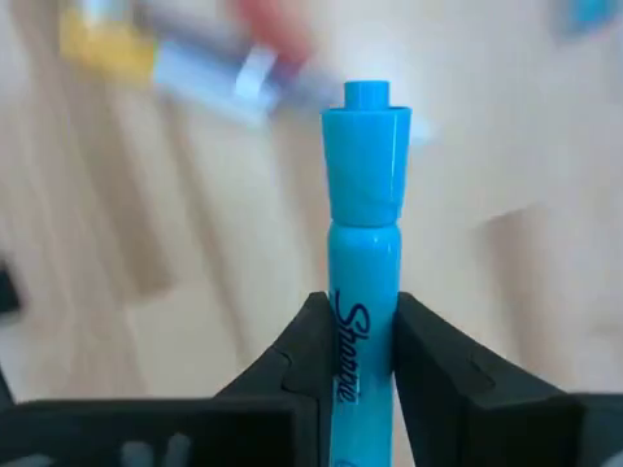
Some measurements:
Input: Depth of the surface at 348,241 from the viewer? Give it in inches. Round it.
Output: 3 in
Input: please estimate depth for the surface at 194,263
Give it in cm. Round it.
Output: 19 cm
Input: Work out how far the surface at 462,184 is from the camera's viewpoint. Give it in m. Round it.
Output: 0.21 m
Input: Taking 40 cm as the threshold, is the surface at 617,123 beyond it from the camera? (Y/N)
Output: N
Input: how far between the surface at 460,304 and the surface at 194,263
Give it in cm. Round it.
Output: 13 cm
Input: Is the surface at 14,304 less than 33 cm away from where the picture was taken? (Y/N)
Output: Y
